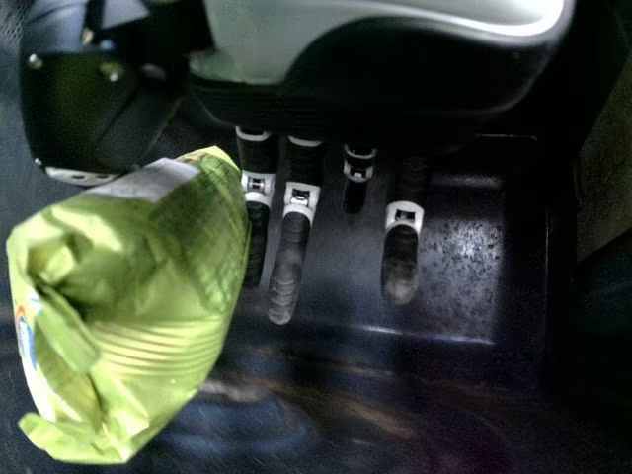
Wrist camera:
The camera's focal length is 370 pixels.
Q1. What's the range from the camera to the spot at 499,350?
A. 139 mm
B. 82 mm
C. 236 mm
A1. C

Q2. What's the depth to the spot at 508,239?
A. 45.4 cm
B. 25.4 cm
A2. B

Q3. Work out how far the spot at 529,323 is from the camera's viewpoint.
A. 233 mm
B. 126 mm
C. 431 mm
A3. A

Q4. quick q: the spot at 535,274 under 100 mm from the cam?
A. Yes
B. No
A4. B

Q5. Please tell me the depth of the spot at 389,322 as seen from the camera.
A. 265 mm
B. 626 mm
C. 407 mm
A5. A

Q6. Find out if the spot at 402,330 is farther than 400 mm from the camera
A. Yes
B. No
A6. B

